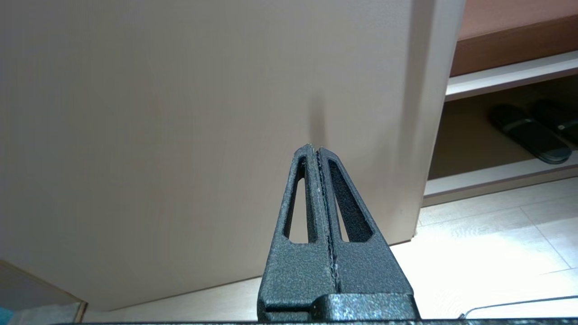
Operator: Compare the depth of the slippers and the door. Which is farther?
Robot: Between the slippers and the door, the greater distance from the camera belongs to the slippers.
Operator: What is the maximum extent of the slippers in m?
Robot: The estimate for the length of the slippers is 0.266 m.
